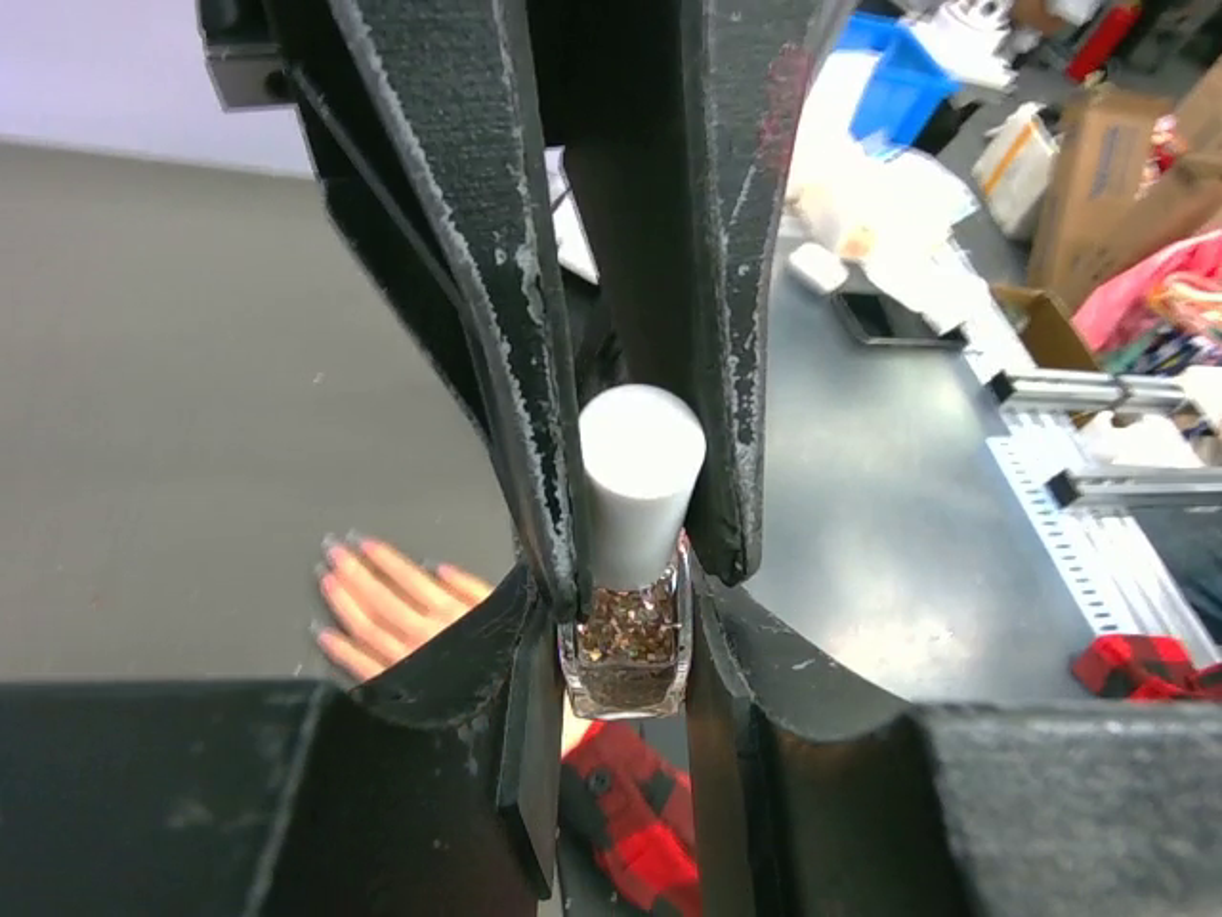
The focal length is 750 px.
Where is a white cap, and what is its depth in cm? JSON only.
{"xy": [642, 438], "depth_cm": 8.8}
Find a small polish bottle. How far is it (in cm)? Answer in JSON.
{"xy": [625, 660], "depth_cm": 11.3}
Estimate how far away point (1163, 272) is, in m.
2.140
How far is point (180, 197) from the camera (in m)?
0.610
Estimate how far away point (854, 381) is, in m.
0.717
